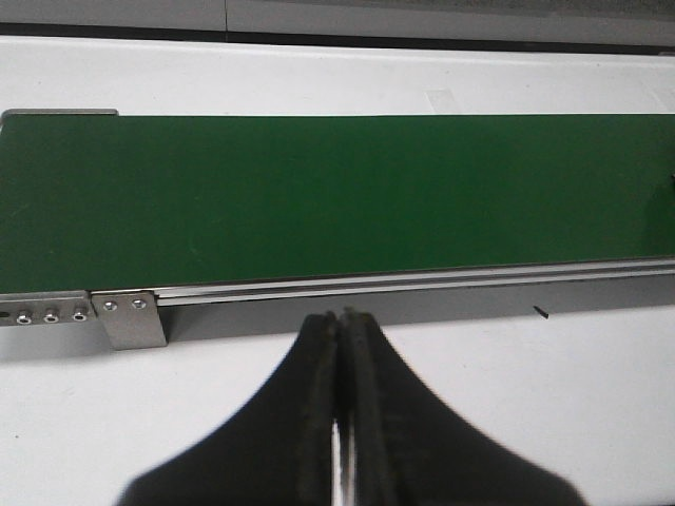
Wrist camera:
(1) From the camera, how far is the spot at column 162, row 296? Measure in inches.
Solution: The spot at column 162, row 296 sits about 12.0 in away.
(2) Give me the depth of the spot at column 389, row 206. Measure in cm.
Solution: It's 36.1 cm away.
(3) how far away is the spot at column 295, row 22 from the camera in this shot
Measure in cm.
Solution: Somewhere near 57.5 cm.
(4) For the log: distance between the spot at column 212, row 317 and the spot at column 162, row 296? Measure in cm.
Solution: Estimated: 6.8 cm.
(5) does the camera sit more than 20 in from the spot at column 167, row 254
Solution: no
